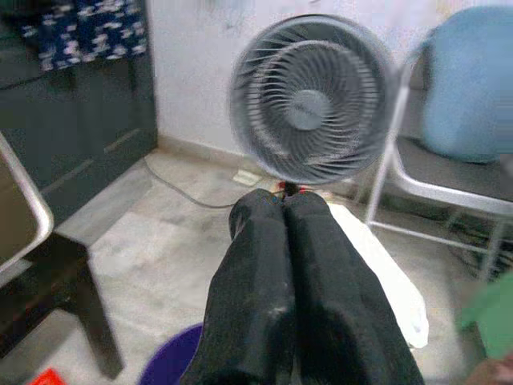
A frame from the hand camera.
Could you tell me the width of the fan?
Maybe 24.3 cm.
